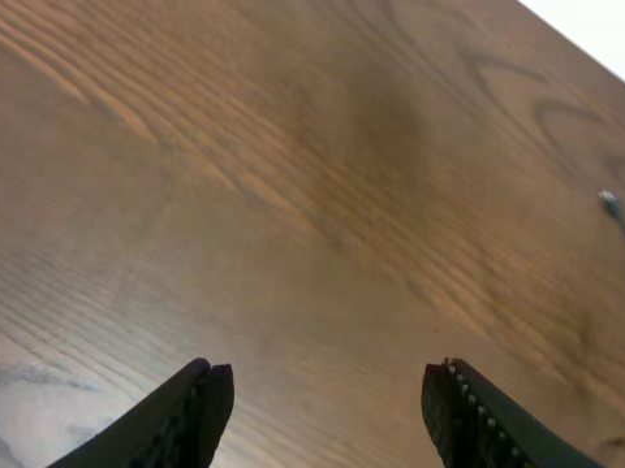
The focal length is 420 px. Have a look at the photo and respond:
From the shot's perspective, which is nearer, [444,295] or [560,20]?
[444,295]

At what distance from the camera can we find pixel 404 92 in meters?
0.404

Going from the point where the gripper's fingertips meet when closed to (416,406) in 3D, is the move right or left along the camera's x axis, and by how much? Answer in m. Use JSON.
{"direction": "right", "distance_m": 0.088}

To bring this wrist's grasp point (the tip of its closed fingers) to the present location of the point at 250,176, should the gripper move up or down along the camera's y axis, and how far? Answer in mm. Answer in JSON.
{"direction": "up", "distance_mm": 83}

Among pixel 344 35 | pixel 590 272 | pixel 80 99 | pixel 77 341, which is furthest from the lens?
pixel 590 272

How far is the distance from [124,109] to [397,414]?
34.1 cm

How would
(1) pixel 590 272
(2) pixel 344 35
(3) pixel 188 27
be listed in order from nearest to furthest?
1. (3) pixel 188 27
2. (2) pixel 344 35
3. (1) pixel 590 272

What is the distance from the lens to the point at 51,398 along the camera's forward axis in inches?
12.09

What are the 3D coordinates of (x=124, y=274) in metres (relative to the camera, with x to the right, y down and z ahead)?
(-0.143, 0.031, 0.328)

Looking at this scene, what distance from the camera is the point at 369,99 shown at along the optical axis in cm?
39.4

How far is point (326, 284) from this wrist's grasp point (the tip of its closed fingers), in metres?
0.267

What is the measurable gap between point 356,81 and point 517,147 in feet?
0.594

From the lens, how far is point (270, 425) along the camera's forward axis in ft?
1.106

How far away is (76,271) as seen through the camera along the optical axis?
0.321 m

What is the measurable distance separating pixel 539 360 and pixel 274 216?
0.290m

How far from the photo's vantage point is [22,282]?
1.026 ft

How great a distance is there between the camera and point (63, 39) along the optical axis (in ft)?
1.120

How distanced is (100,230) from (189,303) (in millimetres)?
87

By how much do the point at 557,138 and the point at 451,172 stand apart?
0.139 m

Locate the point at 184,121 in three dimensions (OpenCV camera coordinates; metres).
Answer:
(-0.106, -0.093, 0.354)

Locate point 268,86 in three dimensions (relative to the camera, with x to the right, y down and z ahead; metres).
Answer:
(-0.038, -0.130, 0.374)

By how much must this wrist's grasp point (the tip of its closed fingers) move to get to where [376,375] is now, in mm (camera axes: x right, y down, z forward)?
(53, 88, 266)

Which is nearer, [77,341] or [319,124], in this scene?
[77,341]

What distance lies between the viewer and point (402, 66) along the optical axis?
40.7 cm

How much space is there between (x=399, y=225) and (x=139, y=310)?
0.748ft

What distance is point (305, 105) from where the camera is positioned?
380mm

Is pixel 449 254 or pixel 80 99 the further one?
pixel 449 254
